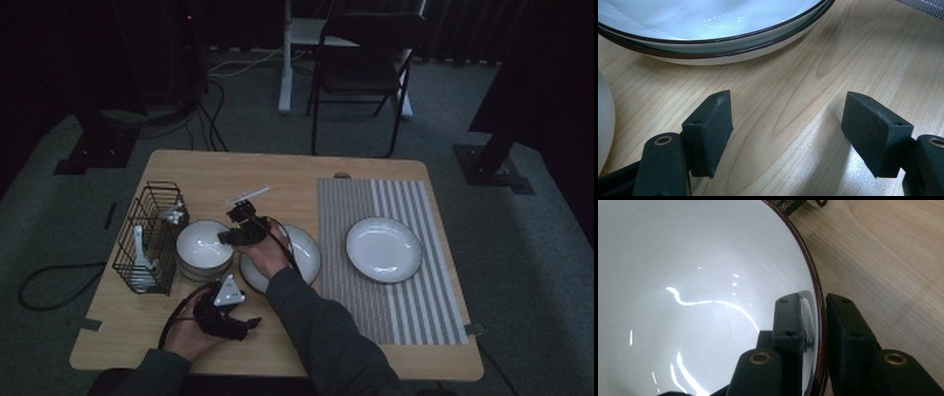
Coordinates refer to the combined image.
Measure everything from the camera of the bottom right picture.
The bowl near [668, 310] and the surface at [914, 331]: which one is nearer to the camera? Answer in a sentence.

Measured from the camera, the closer of the bowl near [668, 310] and the surface at [914, 331] is the surface at [914, 331].

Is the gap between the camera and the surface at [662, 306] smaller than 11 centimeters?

Nope

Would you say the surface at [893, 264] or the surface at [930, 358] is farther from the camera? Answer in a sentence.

As for the surface at [893, 264] and the surface at [930, 358], the farther away is the surface at [893, 264].

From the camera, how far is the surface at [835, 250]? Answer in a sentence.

The surface at [835, 250] is at a depth of 20.5 centimeters.

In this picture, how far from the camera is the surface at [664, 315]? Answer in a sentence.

The estimated depth of the surface at [664, 315] from the camera is 18.7 centimeters.

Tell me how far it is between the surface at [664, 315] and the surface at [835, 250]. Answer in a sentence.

The vector from the surface at [664, 315] to the surface at [835, 250] has a length of 13.4 centimeters.

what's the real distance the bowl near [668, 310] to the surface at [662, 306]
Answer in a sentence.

The vector from the bowl near [668, 310] to the surface at [662, 306] has a length of 0.5 centimeters.

